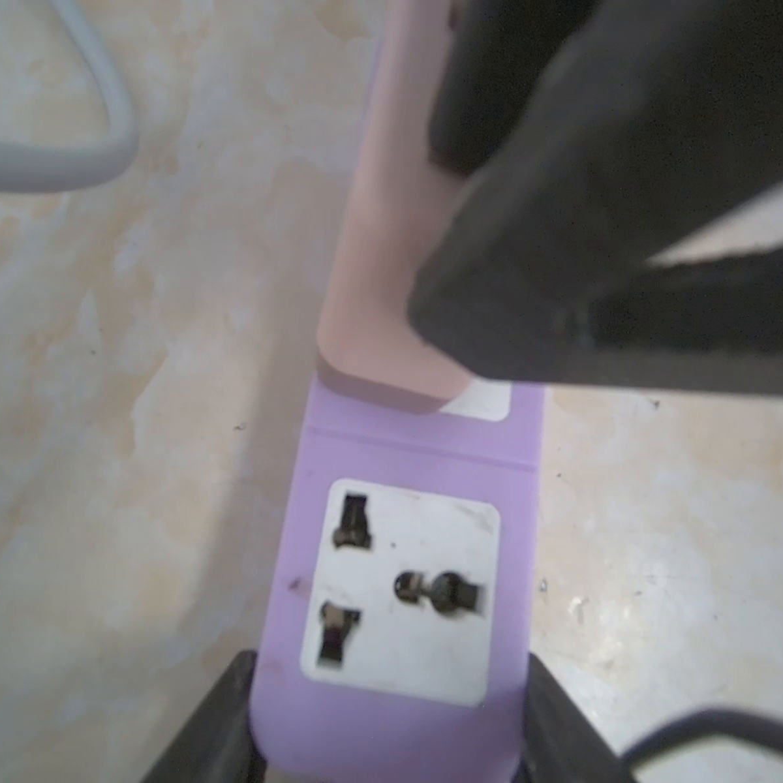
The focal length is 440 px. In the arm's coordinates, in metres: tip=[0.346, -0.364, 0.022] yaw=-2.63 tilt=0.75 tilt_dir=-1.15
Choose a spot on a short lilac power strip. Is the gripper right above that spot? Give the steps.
Short lilac power strip: pixel (420, 713)
Spot straight below the gripper: (365, 648)
Gap right in the picture: about 0.006 m
Gap up in the picture: about -0.003 m
Picture right, in the arm's axes = (cos(yaw), sin(yaw)) = (cos(-2.63), sin(-2.63)) = (-0.872, -0.490)
Picture up, in the arm's axes = (-sin(yaw), cos(yaw)) = (0.490, -0.872)
Move = gap right * picture right + gap up * picture up = 0.006 * (-0.872, -0.490) + (-0.003) * (0.490, -0.872) = (-0.007, 0.000) m
Goal = tip + move = (0.346, -0.364) + (-0.007, 0.000) = (0.339, -0.364) m
Distance to move = sqrt((-0.007)^2 + 0.000^2) = 0.007 m
Lined up (within 0.02 m)? 0.007 < 0.02, so yes
